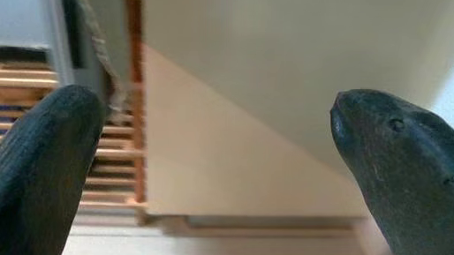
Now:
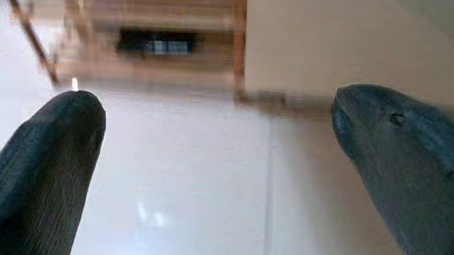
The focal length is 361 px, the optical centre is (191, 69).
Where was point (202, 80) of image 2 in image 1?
[103, 204]
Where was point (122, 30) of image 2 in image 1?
hidden
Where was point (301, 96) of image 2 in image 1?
[202, 215]
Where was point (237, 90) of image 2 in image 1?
[139, 212]
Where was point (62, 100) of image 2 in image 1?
on the gripper
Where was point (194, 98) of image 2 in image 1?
[95, 223]
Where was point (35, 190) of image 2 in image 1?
on the gripper
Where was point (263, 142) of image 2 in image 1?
out of view
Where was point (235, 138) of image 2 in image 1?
out of view
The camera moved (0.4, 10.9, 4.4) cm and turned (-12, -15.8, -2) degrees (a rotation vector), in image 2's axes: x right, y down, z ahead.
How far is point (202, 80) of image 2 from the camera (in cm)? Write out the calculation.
Same point in image 1: (103, 204)
Lens distortion: small
Without the rotation = (103, 204) rotated by (12, 15.8, 2) degrees = (203, 119)
Shift in y = 119 - 80 = 39 px
Pixels from centre = 119 - 69 = 50 px
Depth = (focal length × move down - pixels from centre × move ahead) / shift = (361 × 10.9 - 50 × 4.4) / 39 = (3934.9 - 220) / 39 = 3714.9 / 39 = 95.3 cm
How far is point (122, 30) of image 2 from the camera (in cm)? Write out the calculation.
Same point in image 1: hidden, so can't triangulate
Depth by eye ≈ 100.0 cm
